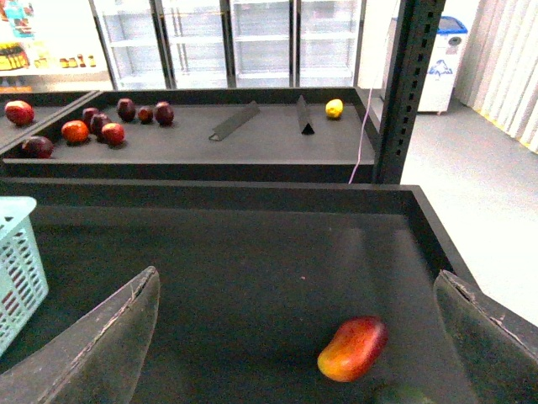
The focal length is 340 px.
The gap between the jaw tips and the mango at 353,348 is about 0.414 metres.
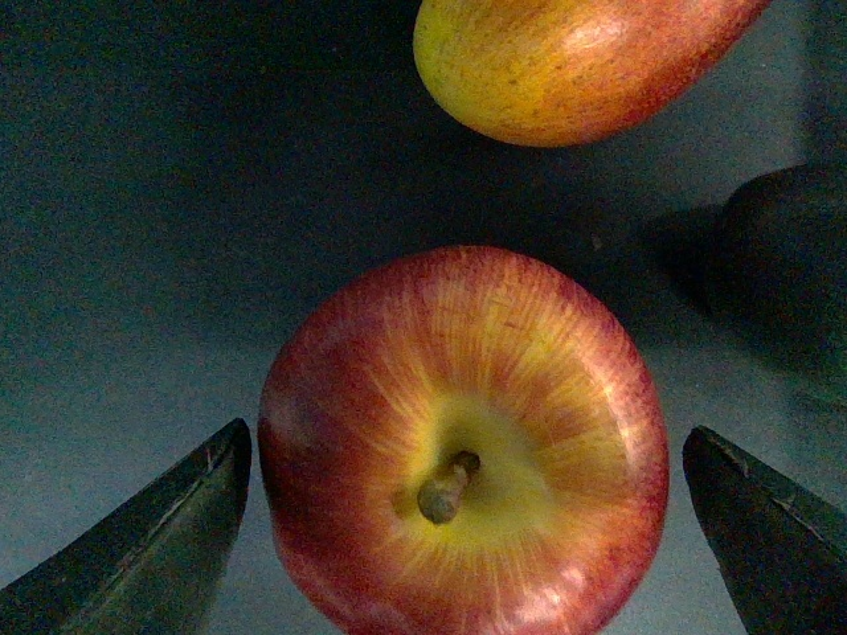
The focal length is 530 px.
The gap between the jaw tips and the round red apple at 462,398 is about 0.022 metres.
